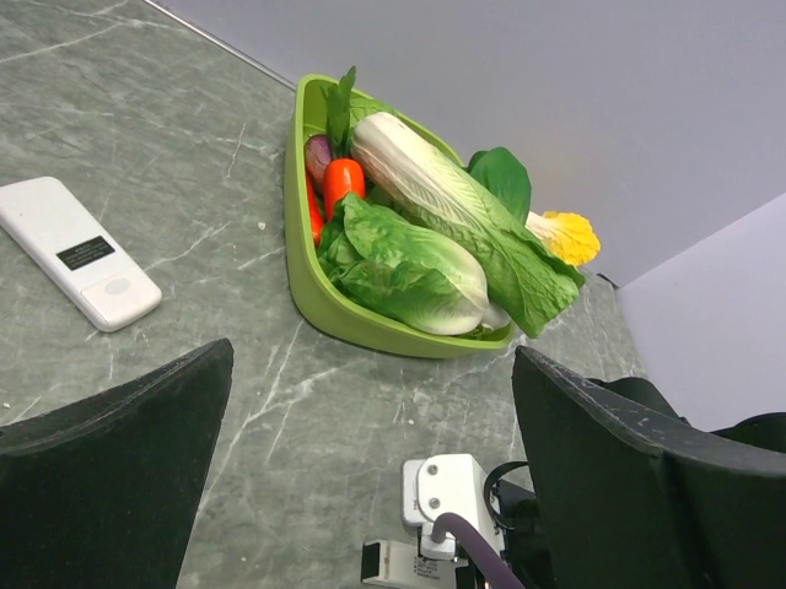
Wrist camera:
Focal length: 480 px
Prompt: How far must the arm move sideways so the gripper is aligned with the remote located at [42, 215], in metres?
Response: Left: 0.259 m.

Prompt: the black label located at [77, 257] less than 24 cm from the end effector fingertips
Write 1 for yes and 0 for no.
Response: 0

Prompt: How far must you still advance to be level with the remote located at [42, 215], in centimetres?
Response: 19.0 cm.

